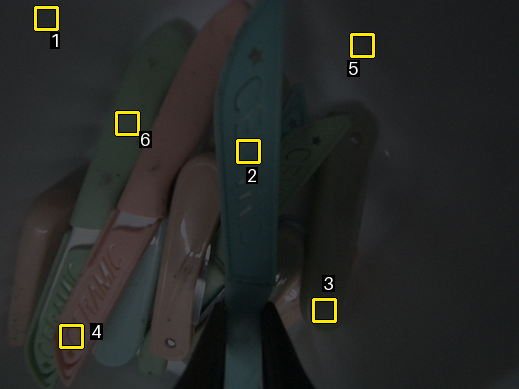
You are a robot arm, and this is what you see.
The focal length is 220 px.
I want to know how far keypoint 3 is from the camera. around 10.7cm
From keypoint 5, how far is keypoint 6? around 9.6cm
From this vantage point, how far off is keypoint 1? around 8.0cm
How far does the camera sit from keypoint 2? around 6.7cm
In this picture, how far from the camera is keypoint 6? around 8.0cm
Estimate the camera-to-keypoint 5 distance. around 8.8cm
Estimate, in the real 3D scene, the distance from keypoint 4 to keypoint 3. around 11.2cm
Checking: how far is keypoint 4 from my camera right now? around 8.9cm
